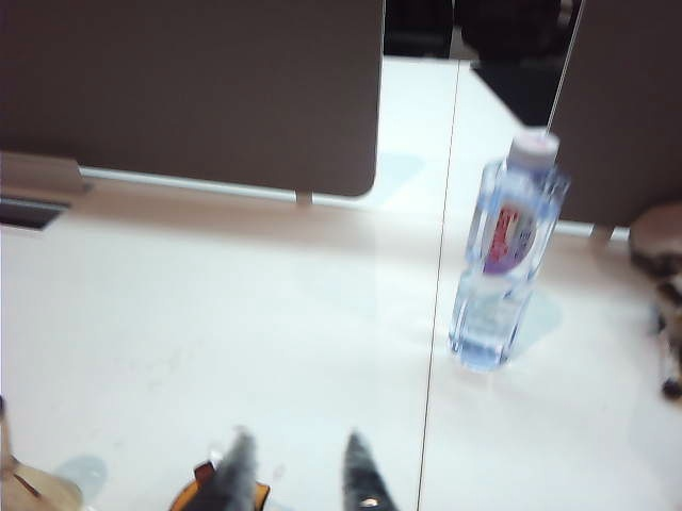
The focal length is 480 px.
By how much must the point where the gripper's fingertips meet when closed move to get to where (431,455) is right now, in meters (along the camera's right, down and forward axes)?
(0.077, 0.127, 0.302)

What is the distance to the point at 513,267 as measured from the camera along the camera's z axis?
0.380m

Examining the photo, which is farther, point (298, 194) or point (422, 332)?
point (298, 194)

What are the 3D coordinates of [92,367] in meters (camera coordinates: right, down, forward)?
(-0.244, 0.109, 0.465)

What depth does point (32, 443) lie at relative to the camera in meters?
0.404

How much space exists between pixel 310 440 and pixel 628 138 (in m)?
0.456

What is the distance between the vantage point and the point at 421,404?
435 mm

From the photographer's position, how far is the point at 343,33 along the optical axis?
0.519 m

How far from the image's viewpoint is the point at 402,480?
38.0cm

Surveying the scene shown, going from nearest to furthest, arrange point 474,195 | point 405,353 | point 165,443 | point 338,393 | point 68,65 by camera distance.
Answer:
point 165,443 → point 338,393 → point 405,353 → point 68,65 → point 474,195

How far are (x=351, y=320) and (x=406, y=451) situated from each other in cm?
15.3

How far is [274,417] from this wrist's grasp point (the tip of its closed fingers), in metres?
0.349

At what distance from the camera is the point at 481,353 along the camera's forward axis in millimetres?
454

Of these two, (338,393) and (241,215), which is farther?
(241,215)

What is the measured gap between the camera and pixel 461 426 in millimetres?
418

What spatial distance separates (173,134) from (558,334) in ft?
1.734

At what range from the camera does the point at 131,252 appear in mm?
601

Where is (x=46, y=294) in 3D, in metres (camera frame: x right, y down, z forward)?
(-0.336, 0.045, 0.544)

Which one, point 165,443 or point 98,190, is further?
point 98,190

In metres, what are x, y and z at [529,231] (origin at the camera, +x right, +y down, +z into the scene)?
(0.134, -0.016, 0.357)

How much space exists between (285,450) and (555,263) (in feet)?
1.279

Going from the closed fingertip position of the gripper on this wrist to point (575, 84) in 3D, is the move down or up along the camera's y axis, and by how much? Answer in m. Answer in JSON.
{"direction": "up", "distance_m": 0.213}

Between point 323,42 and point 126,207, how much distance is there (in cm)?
36.1

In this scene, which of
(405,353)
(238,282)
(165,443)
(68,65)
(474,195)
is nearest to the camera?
(165,443)

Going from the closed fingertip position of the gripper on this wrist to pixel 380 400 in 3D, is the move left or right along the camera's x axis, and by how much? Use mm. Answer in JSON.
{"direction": "right", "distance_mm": 39}

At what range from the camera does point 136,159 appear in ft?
2.238

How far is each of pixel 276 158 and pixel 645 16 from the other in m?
0.426
